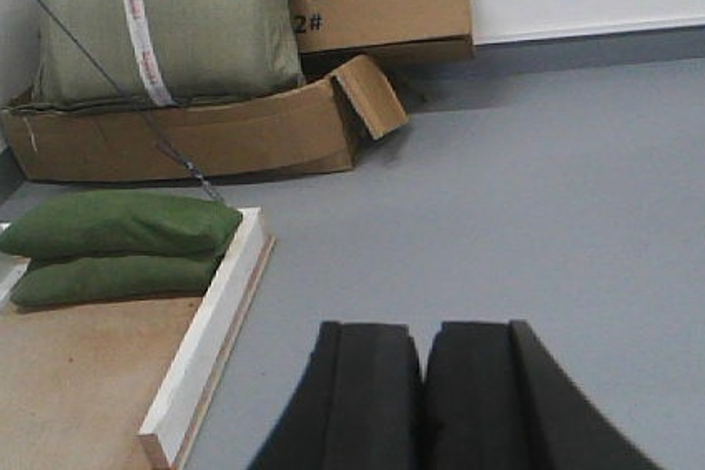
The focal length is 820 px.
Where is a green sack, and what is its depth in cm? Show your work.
Pixel: (88, 223)
Edge pixels: (8, 227), (239, 220)
Apparent size = √((239 − 8)² + (227 − 220)²) = 231 px
Actual size ≈ 46.1 cm
Distance from the camera = focal length × actual size ÷ apparent size = 820 × 46.1 ÷ 231 = 163.6 cm
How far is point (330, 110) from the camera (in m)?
2.026
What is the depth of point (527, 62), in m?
2.515
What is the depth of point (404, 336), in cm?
12.6
